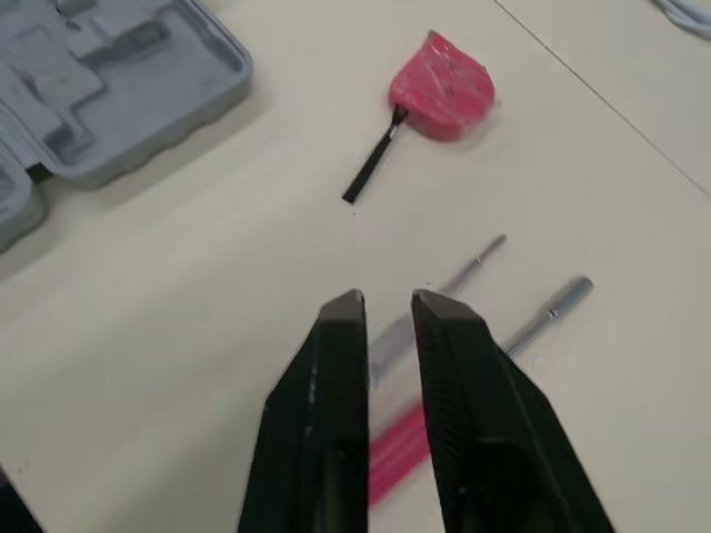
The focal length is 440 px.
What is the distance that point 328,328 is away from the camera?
0.076m

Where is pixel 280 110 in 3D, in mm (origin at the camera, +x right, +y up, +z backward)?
(-43, 92, -250)

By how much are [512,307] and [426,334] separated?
16.7 cm

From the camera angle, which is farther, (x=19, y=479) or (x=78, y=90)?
(x=78, y=90)

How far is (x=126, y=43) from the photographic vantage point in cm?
23.7

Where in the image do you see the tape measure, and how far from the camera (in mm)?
[441, 87], 257 mm

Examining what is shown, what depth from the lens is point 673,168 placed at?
27.8 centimetres

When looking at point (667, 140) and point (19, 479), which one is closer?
point (19, 479)

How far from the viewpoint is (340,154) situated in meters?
0.248

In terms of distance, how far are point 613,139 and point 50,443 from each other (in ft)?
1.156

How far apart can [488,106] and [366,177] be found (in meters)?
0.089

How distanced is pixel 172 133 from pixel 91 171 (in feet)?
0.143

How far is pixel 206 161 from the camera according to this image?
234 millimetres

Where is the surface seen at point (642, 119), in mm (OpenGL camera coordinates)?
(192, 101, -287)

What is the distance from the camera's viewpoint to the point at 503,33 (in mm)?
292

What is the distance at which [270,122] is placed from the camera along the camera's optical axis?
9.70 inches

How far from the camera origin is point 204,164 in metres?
0.234

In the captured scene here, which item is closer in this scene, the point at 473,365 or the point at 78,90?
the point at 473,365
